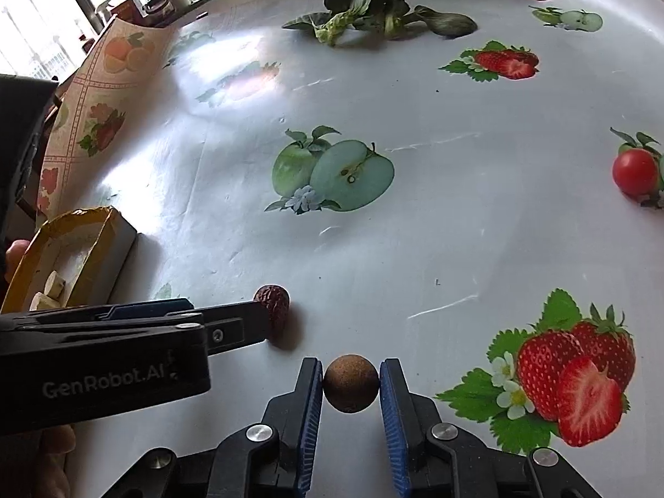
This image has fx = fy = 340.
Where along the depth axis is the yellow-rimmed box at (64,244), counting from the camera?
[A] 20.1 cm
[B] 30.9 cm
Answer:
[B]
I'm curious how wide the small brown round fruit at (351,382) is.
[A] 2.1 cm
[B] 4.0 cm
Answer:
[A]
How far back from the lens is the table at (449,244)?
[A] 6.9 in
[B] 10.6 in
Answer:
[A]
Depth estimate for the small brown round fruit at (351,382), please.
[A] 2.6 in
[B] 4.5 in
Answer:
[B]
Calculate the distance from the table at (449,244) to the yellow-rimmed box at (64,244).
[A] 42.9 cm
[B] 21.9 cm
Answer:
[A]
